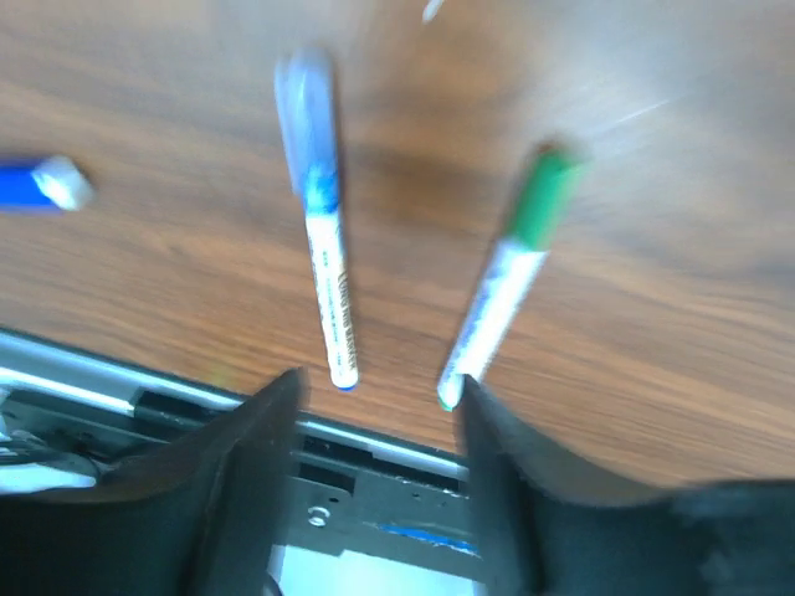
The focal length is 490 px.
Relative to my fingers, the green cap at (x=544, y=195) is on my right.
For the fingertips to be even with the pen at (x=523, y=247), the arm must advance 0.038 m.
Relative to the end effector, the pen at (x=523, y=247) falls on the right.
